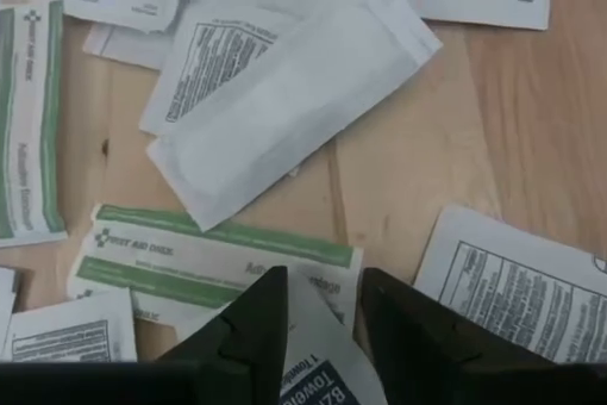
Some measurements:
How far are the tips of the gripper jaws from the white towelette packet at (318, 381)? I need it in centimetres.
2.8 centimetres in a straight line.
